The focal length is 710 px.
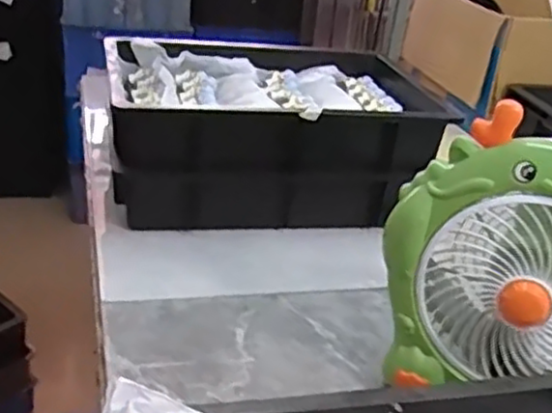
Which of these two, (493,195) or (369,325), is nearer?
(493,195)

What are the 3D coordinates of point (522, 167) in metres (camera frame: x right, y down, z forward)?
(0.197, -0.031, 0.565)

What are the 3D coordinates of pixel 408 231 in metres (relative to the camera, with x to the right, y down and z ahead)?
(0.115, 0.021, 0.616)

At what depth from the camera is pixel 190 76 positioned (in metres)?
1.04

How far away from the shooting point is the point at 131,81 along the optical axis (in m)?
1.01

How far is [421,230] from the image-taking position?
0.61m

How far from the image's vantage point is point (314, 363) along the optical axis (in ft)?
2.26

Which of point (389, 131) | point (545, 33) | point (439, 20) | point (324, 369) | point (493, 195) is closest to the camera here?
point (493, 195)

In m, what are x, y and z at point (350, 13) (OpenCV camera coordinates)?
(0.232, -0.601, 2.201)

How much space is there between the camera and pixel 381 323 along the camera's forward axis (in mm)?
771

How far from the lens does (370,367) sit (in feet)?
2.28

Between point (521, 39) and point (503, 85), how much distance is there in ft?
0.27

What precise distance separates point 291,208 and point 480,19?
74.6 centimetres

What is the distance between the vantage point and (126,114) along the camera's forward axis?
0.82 meters

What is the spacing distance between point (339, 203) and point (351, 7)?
4.687 feet

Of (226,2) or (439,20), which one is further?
(226,2)

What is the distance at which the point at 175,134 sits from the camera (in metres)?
0.80

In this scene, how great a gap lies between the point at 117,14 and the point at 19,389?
1.24m

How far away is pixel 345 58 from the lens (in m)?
1.12

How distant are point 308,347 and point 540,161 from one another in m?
0.29

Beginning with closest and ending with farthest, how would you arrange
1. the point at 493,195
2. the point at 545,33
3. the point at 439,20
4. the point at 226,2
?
the point at 493,195, the point at 545,33, the point at 439,20, the point at 226,2

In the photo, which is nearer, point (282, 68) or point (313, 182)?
point (313, 182)

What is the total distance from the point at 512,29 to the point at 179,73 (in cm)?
56.3
